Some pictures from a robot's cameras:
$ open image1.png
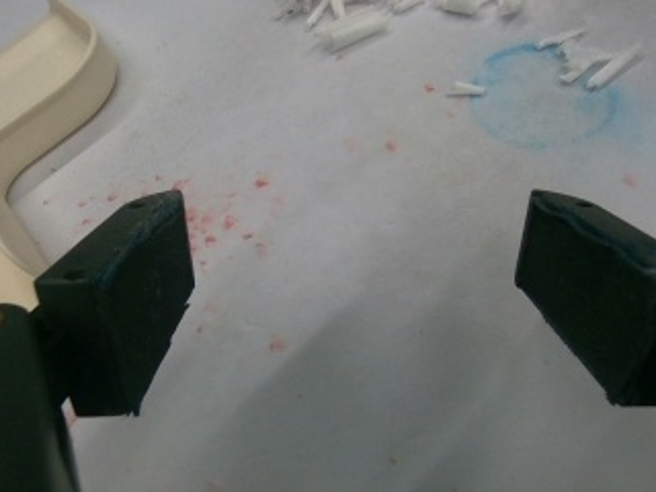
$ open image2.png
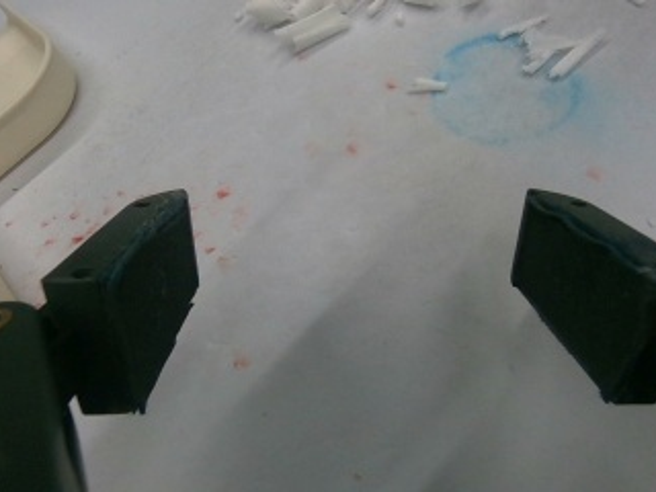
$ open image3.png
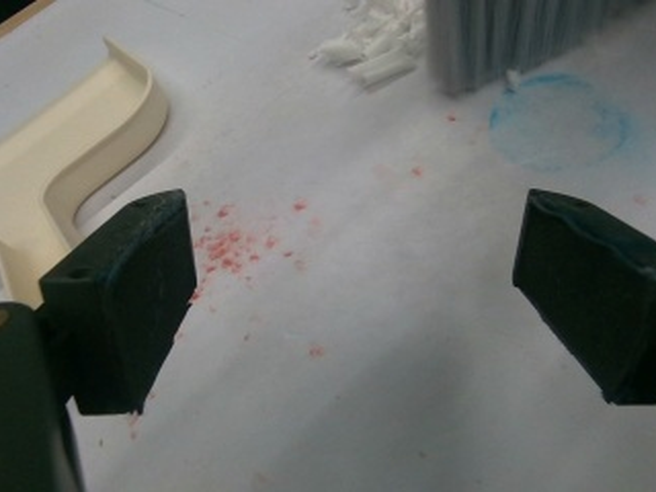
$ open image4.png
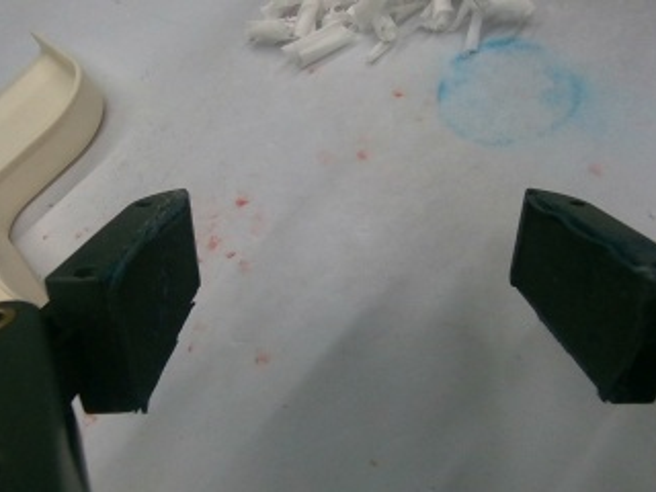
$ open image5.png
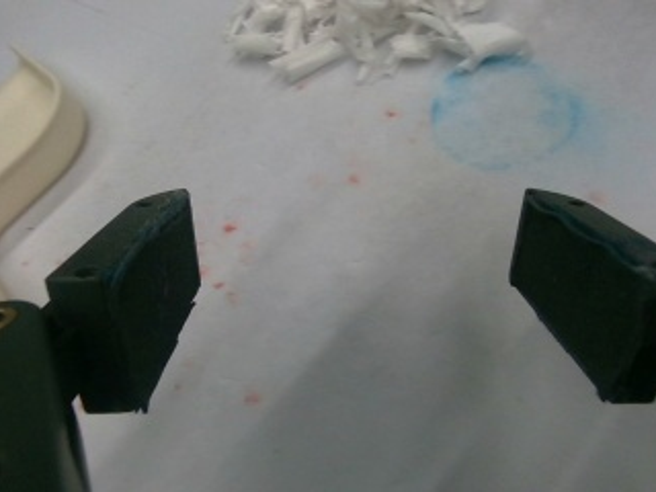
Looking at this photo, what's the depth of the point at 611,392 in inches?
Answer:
Depth: 3.0 inches.
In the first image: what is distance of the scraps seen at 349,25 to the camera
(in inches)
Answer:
Somewhere near 7.1 inches.
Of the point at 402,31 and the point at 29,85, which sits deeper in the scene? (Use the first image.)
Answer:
The point at 29,85 is more distant.
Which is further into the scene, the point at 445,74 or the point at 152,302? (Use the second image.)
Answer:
I think the point at 445,74.
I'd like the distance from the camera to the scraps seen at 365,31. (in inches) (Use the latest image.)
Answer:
Maybe 7.1 inches.
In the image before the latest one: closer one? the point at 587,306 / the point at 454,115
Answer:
The nearer one is the point at 587,306.
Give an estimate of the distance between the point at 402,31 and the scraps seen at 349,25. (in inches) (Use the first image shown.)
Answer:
Estimated: 0.9 inches.
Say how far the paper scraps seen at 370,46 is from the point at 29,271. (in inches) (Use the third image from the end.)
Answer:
Best guess: 6.8 inches.
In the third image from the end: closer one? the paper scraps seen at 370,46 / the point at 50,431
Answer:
The point at 50,431 is the nearer one.
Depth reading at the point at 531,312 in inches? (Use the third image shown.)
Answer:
About 5.0 inches.
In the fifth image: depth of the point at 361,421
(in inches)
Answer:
Estimated at 4.4 inches.
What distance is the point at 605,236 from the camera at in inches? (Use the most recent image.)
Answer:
It's 3.0 inches away.
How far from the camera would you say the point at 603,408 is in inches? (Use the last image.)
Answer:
I'd say 3.9 inches.
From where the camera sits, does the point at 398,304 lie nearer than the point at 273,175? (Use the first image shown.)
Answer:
yep
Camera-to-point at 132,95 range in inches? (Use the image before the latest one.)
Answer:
Around 8.4 inches.
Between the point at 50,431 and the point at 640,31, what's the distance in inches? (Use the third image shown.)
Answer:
They're about 8.8 inches apart.
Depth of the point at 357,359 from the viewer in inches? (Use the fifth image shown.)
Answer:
I'd say 4.7 inches.
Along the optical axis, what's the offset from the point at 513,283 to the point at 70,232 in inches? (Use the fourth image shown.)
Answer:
Close to 2.5 inches.
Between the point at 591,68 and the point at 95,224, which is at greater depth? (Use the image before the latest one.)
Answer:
The point at 95,224, I'd say.
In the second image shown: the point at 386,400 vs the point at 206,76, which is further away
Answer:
My answer is the point at 206,76.
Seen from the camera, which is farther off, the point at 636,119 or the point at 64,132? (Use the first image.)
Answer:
The point at 64,132 is more distant.
